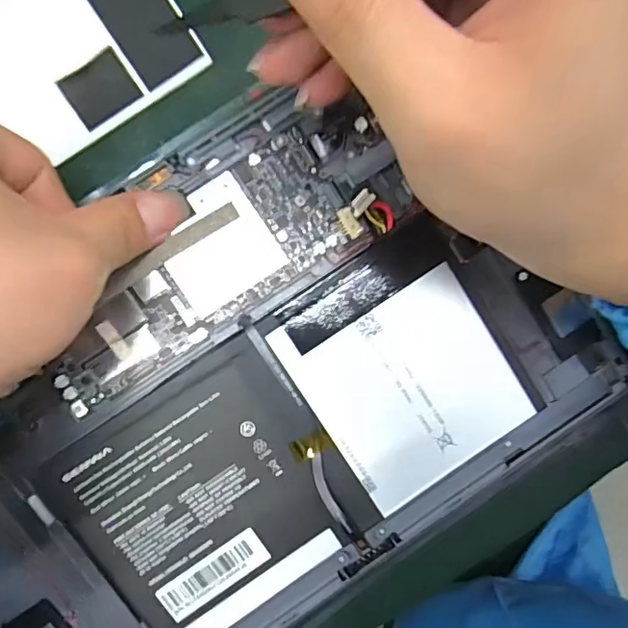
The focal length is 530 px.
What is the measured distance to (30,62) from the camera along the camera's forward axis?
0.692 feet

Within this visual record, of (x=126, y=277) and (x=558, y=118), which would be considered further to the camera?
(x=126, y=277)

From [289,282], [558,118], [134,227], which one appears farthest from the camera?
[289,282]

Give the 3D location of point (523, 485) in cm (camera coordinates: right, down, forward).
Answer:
(8.6, 7.1, 20.8)

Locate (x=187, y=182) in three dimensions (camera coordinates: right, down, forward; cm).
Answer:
(-4.5, -4.5, 20.2)

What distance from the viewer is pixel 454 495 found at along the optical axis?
7.89 inches

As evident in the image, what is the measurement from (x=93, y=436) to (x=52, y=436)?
1.4 cm

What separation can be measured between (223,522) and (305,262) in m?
0.10

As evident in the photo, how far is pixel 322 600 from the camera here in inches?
7.61

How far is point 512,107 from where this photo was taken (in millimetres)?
123

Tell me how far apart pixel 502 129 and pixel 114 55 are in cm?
15.3

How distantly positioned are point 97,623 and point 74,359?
0.10m

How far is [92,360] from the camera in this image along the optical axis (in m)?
0.20

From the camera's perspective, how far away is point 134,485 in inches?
7.63

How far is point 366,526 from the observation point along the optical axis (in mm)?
198

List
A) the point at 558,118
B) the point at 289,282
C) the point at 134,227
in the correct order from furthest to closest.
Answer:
the point at 289,282 → the point at 134,227 → the point at 558,118

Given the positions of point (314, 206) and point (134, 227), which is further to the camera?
point (314, 206)

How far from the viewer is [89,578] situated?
0.628 feet

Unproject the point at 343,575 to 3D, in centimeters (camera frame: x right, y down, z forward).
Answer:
(1.1, 10.3, 19.5)

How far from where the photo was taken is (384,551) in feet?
0.65

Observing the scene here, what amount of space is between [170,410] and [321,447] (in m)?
0.06
